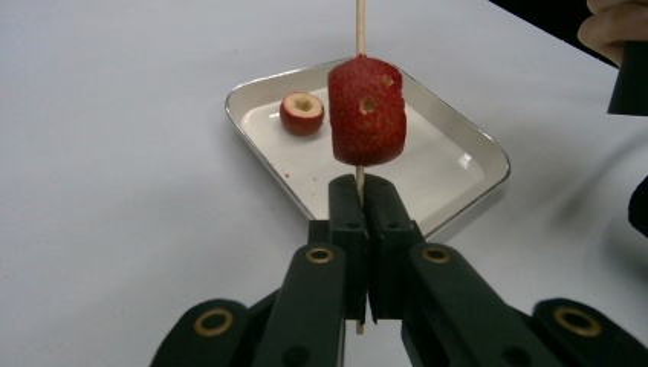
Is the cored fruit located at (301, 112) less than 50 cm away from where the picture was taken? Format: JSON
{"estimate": true}
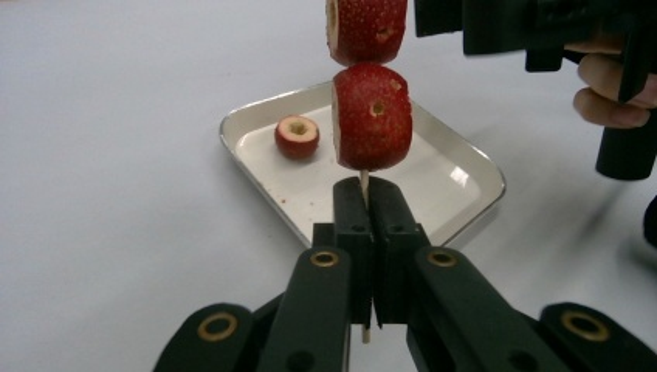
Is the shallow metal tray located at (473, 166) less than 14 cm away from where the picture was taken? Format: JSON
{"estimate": false}
